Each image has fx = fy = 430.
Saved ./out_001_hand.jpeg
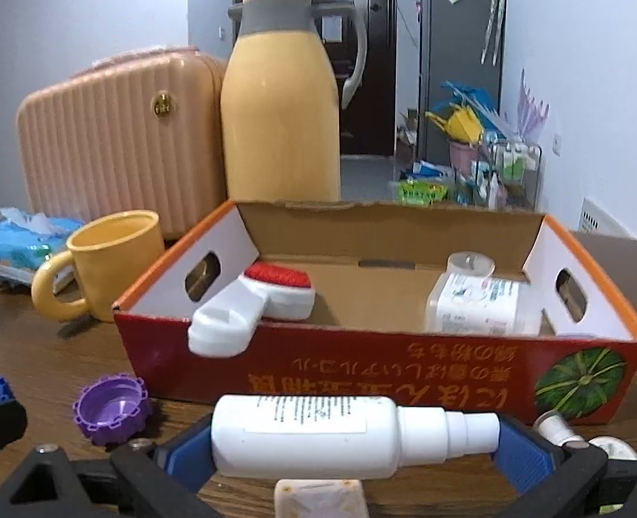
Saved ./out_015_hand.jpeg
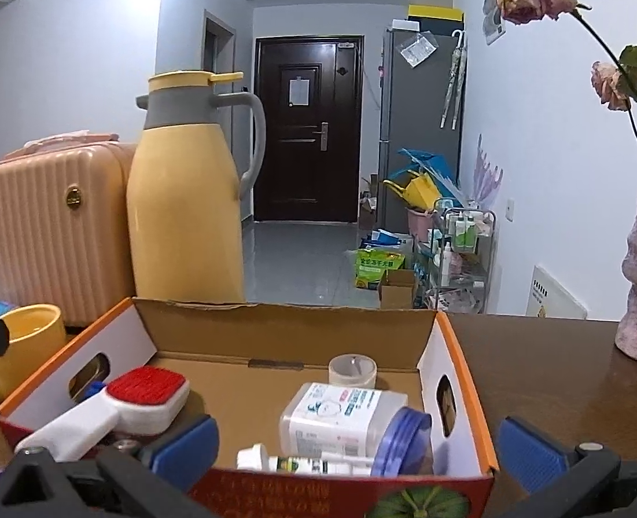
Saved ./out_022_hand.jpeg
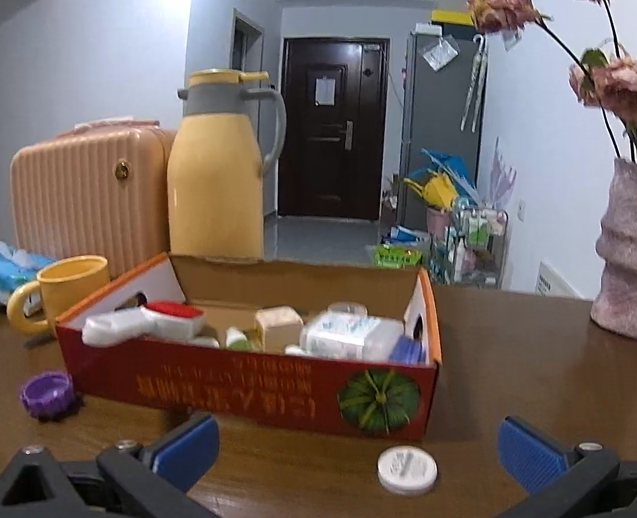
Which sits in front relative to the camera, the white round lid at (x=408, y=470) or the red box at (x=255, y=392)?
The white round lid
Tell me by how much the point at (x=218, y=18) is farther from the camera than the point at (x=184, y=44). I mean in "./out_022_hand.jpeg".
About 39.8 cm
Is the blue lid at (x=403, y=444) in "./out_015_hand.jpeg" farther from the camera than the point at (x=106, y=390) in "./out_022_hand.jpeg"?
No
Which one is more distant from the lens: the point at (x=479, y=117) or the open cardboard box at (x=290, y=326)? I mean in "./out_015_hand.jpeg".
The point at (x=479, y=117)
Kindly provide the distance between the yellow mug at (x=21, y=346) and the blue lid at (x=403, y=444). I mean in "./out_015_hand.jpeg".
About 34.9 cm
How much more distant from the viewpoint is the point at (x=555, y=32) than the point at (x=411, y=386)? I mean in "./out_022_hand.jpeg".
About 103.9 cm
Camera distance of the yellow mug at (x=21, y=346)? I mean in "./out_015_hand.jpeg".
About 33.0 cm
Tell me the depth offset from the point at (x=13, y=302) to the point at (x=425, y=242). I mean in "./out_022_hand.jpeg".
About 245.5 cm
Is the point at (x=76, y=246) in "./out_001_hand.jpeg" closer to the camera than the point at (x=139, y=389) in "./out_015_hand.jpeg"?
No
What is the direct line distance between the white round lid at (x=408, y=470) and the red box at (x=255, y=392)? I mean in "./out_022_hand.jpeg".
About 12.6 cm
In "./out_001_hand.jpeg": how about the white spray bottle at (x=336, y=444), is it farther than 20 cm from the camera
No
